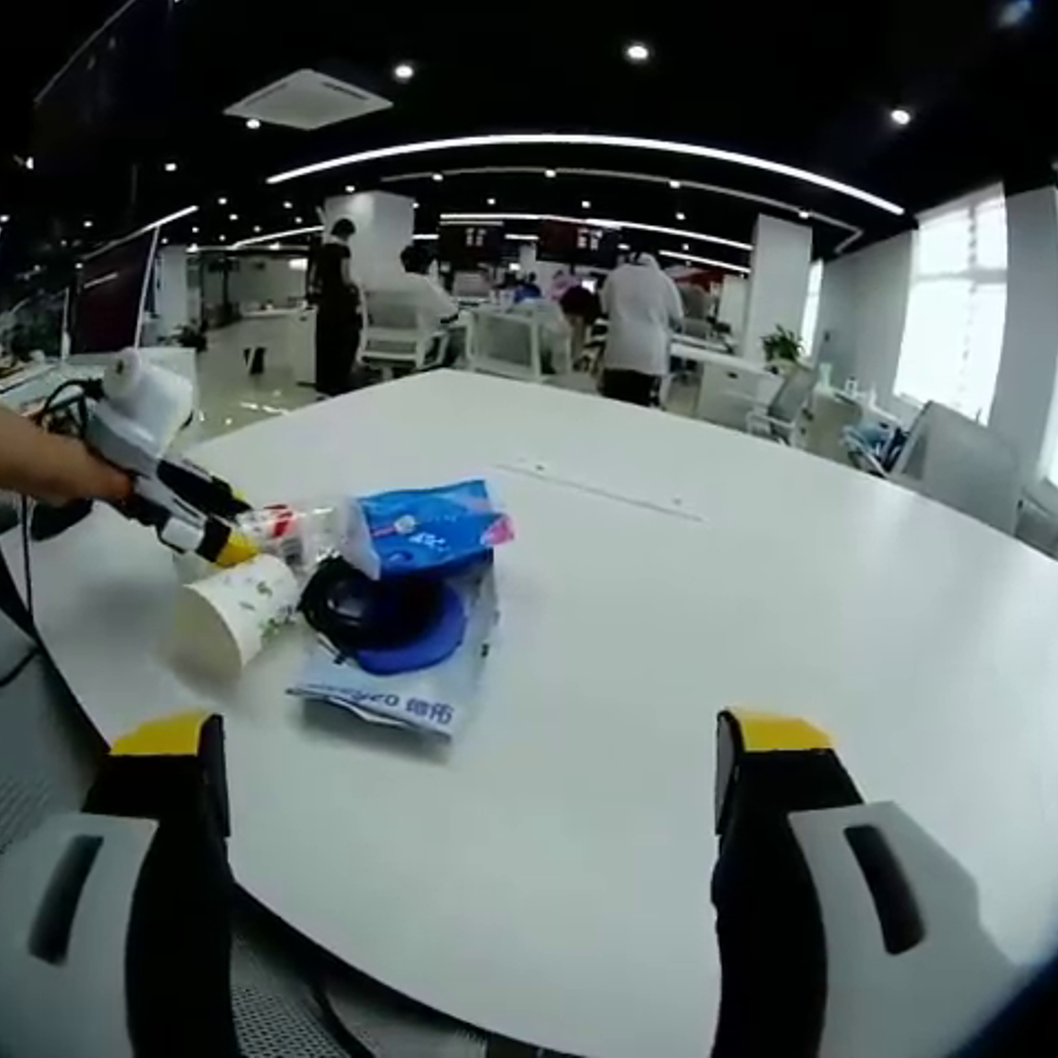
(1) To carry something from the blue packet near (406, 532) over to the paper cup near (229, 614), which direction in the camera image does the arm travel, left or right?
Solution: left
(2) False or true: from the camera, it is false that the paper cup is right of the blue packet near (406, 532)?
Solution: true
